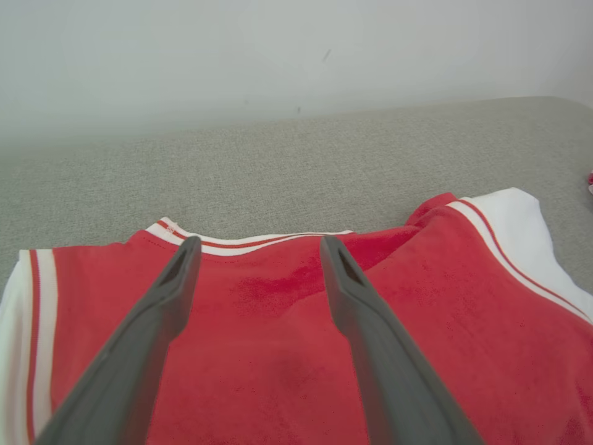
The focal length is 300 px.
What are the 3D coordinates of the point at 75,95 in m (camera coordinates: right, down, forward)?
(-0.285, -0.165, 0.348)

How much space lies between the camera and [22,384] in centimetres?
12.8

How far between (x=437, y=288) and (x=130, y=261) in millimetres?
186

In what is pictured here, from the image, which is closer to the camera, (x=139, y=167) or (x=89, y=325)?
(x=89, y=325)

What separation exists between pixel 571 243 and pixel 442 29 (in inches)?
14.64

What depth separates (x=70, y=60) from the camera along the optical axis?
12.41 inches

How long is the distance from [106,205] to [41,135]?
0.281 m

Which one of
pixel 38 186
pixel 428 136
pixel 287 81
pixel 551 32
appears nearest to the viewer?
pixel 38 186

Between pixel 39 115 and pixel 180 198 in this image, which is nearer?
pixel 180 198

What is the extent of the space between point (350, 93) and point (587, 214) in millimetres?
345

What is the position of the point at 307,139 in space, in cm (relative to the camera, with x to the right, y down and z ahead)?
(1.0, -8.2, 30.0)

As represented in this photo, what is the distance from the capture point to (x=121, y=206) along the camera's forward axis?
218 millimetres

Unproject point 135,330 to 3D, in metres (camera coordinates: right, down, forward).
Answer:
(-0.037, 0.025, 0.065)

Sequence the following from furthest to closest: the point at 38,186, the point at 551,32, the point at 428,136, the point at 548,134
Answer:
the point at 551,32 → the point at 548,134 → the point at 428,136 → the point at 38,186

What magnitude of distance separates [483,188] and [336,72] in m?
0.287

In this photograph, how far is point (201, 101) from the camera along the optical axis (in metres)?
0.423

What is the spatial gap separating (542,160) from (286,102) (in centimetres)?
33.1

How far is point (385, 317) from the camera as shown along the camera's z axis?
7.1 cm

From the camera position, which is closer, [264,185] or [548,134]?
[264,185]

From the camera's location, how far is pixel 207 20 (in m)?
0.340

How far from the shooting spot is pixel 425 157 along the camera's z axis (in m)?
0.306

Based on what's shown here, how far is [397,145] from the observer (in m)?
0.314

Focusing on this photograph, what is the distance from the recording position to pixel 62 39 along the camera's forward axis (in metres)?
0.297
